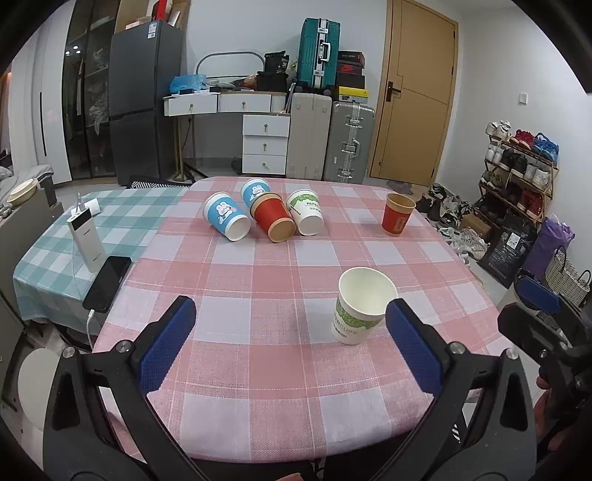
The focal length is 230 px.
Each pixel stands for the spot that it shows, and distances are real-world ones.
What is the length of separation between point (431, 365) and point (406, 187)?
8.856 feet

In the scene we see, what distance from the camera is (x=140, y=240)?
0.55 meters

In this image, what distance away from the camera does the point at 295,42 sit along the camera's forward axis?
1602 mm

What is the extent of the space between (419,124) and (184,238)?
2730mm

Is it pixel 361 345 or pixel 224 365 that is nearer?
pixel 224 365

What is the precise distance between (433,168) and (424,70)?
4.162 feet

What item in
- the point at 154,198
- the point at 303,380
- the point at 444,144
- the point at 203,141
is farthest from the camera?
the point at 444,144

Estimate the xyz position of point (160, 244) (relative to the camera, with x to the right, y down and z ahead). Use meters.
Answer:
(-0.264, 0.022, 0.411)

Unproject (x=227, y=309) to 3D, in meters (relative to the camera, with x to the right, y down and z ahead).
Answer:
(-0.091, 0.110, 0.307)

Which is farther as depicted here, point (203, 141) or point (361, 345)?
point (203, 141)

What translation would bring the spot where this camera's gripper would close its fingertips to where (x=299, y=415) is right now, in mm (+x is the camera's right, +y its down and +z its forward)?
(11, 165, 59)

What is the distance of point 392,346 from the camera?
0.27 metres

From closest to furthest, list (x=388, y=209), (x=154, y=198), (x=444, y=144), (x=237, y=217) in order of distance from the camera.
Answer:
(x=237, y=217)
(x=388, y=209)
(x=154, y=198)
(x=444, y=144)

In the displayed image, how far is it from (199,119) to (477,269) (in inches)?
106.11

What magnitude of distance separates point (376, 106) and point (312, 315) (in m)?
2.41

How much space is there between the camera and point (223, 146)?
2131 millimetres

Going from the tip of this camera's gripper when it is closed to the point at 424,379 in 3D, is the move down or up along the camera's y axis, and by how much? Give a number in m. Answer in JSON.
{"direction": "down", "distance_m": 0.026}

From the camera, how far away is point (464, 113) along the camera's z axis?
1845 millimetres

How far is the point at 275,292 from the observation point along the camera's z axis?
34.4 cm

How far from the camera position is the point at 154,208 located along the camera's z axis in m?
0.70

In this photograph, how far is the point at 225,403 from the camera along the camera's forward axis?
0.19 m

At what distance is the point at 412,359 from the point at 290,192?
616mm

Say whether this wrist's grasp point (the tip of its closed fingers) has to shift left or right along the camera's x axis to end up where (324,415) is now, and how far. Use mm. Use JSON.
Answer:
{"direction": "right", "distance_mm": 38}

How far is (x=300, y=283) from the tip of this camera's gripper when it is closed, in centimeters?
24.1

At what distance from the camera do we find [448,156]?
7.422 ft

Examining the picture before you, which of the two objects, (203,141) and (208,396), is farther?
(203,141)

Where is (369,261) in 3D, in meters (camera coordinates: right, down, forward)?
(0.156, 0.055, 0.430)
